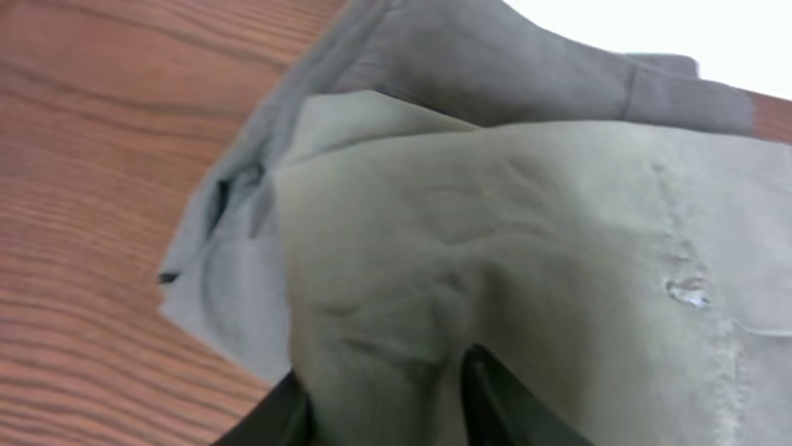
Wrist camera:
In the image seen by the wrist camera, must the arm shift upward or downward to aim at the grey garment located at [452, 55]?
up
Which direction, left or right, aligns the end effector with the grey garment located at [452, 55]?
right
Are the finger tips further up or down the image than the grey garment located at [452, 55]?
down
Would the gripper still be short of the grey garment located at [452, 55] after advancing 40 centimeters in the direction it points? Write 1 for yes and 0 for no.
0
